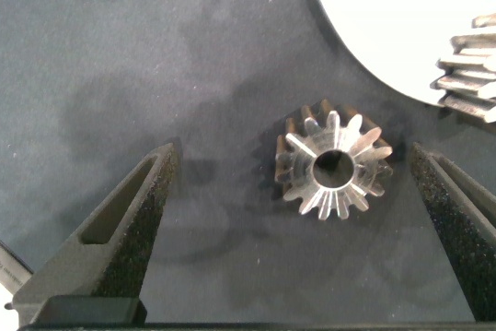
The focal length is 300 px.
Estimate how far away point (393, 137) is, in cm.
12.7
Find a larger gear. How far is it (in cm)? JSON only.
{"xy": [494, 82], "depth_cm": 8.5}
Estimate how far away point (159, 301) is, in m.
0.168
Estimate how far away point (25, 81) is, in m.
0.127
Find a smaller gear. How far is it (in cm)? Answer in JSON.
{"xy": [312, 167], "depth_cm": 10.7}
